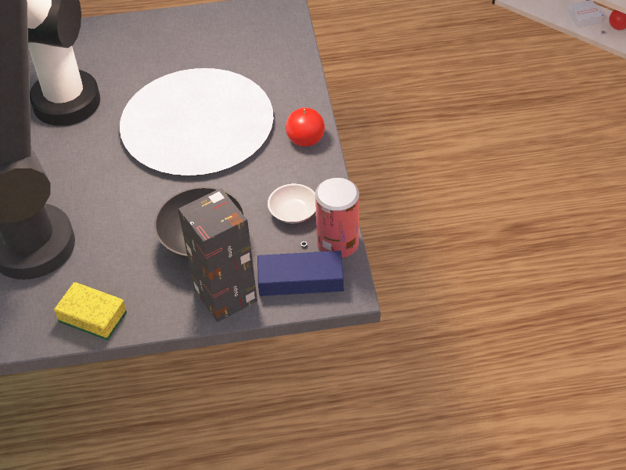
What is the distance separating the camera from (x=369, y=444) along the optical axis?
6.883ft

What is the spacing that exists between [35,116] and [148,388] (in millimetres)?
685

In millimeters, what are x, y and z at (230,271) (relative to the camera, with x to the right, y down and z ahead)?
(-118, 52, 1444)

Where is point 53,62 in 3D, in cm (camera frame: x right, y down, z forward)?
(-43.9, -29.2, 171.0)

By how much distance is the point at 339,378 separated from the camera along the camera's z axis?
2202mm

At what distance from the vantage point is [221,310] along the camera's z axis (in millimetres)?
1495

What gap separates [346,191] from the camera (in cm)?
150.8

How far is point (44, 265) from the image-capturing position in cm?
155.9

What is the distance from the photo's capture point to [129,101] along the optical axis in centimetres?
180.8

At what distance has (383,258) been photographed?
7.911ft

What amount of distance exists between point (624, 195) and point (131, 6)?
61.18 inches

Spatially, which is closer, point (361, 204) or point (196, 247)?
point (196, 247)

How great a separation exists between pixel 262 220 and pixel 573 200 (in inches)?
44.94

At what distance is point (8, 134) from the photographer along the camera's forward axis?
1.389m

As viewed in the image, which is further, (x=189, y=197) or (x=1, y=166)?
(x=189, y=197)

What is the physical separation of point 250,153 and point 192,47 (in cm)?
32.2

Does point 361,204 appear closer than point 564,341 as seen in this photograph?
No
